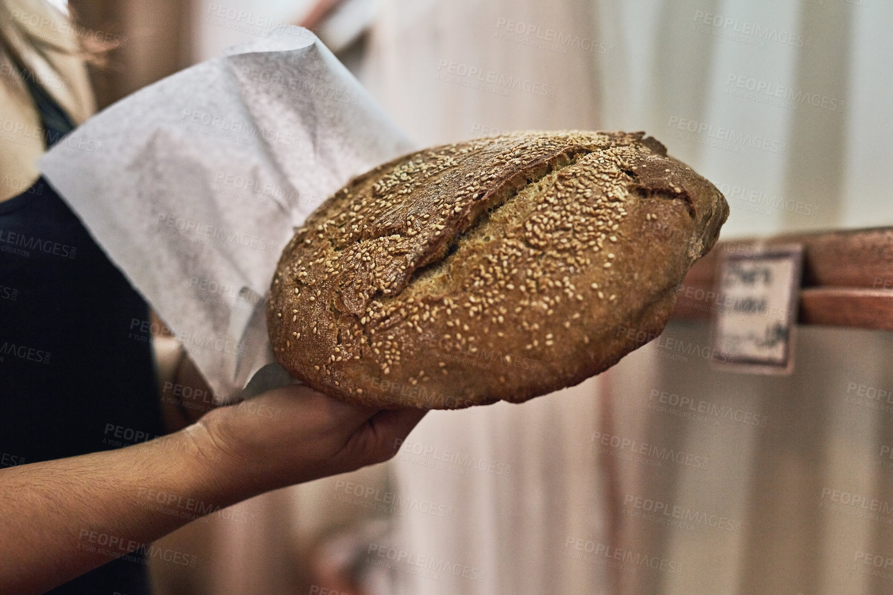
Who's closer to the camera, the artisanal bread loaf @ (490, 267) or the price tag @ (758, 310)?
the artisanal bread loaf
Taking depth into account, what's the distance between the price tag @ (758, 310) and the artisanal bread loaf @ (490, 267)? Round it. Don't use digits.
twenty-six centimetres
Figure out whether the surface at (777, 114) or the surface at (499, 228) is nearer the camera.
the surface at (499, 228)
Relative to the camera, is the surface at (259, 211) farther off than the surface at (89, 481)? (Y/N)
Y
